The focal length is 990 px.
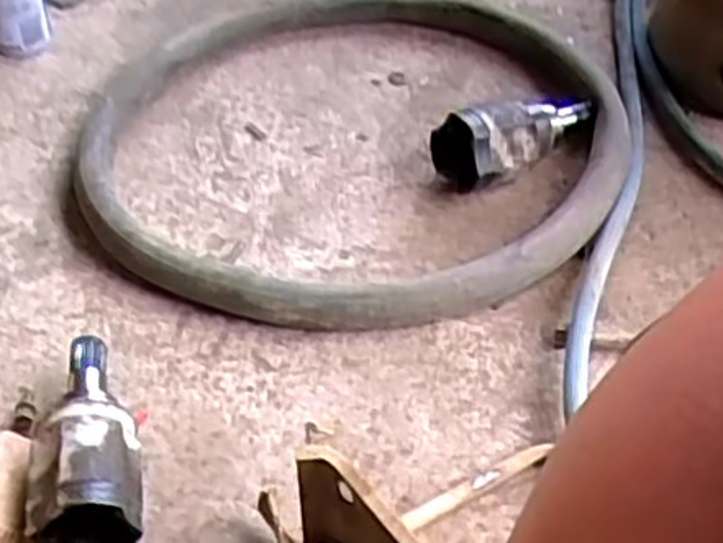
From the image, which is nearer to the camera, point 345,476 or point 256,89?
point 345,476

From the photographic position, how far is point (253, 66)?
100.6 cm

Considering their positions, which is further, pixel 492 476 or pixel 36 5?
pixel 36 5

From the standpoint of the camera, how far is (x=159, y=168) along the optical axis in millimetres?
918

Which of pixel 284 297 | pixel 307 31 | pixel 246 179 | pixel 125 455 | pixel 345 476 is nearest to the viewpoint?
pixel 345 476

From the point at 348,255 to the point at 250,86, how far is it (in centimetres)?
24.4

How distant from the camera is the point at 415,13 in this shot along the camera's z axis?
1033mm

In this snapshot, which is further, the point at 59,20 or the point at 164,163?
the point at 59,20

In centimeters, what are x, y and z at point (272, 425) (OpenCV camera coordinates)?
(-6.5, 11.4, 73.0)

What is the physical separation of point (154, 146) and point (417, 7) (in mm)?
313

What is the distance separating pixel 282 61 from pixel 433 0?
0.17 meters

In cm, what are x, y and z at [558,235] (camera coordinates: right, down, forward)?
(16.2, -3.0, 81.5)

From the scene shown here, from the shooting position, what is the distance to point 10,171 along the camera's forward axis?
911mm

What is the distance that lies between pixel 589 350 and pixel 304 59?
437 millimetres

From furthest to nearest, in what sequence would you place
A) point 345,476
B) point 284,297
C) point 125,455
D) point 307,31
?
point 307,31 → point 284,297 → point 125,455 → point 345,476

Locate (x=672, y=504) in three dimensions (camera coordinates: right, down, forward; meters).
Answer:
(0.070, 0.052, 0.219)

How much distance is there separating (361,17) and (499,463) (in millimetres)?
527

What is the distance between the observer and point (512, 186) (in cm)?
87.4

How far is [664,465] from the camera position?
0.22m

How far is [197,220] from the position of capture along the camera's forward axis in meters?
0.87

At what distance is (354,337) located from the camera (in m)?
0.78

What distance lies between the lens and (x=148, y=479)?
2.303 feet

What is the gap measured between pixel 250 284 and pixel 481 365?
191 mm
